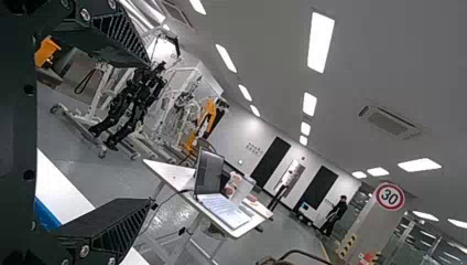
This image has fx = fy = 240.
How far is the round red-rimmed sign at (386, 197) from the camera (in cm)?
420.0
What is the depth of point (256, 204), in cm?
184.3
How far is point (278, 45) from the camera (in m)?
3.858
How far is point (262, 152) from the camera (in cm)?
834.1
